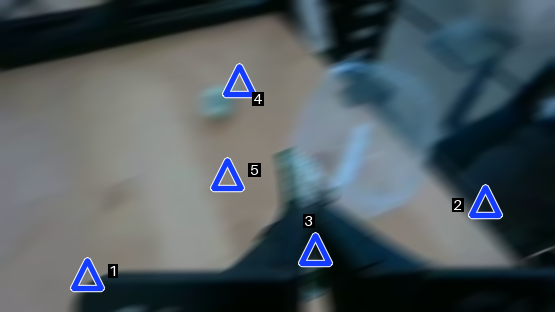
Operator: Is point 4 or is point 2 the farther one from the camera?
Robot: That would be point 4.
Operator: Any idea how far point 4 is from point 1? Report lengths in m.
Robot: I get 0.226 metres.
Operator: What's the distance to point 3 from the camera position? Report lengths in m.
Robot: About 0.096 metres from the camera.
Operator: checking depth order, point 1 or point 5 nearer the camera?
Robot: Closer: point 1
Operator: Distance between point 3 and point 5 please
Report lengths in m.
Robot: I get 0.155 metres.
